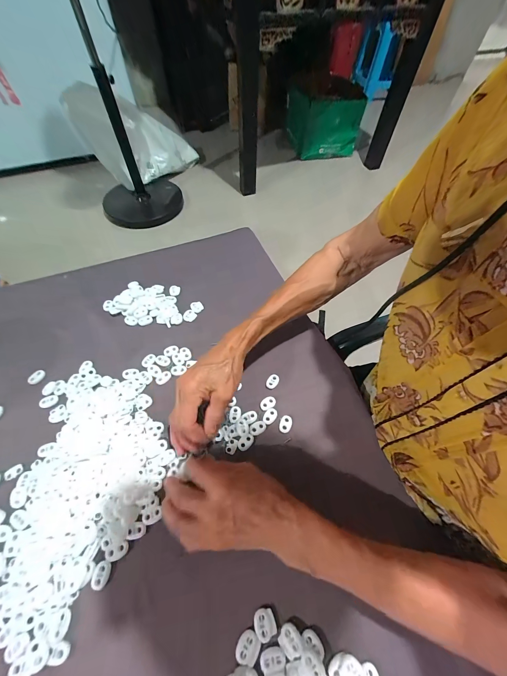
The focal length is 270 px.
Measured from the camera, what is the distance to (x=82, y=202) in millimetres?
1399

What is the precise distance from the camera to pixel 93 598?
0.262 metres

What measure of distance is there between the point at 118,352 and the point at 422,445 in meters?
0.415

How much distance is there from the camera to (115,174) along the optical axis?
133.9 centimetres

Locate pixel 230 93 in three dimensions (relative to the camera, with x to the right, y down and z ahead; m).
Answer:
(-0.148, -1.579, 1.717)

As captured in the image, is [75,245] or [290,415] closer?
[290,415]

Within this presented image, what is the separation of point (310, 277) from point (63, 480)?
0.382m

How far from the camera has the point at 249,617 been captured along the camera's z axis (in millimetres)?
252

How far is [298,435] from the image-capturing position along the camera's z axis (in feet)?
1.130

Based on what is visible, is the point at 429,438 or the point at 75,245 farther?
the point at 75,245

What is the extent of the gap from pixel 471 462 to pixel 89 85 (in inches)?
63.50

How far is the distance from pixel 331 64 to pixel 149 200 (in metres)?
1.551

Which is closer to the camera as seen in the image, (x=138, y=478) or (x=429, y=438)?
(x=429, y=438)

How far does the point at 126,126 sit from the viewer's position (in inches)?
49.50

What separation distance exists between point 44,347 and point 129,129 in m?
1.366

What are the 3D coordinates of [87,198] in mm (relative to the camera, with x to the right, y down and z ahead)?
(-868, -729, 1391)

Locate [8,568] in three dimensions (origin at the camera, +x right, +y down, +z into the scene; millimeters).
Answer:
(-243, 229, 264)

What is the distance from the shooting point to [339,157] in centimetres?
169.3

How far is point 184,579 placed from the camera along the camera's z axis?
0.908 feet

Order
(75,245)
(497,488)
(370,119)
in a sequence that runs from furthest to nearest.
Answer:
(370,119) → (75,245) → (497,488)

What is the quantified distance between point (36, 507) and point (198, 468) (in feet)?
0.612

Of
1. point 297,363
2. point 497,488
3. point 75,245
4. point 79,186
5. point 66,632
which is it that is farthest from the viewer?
point 75,245

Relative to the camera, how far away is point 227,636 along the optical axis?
0.246 m
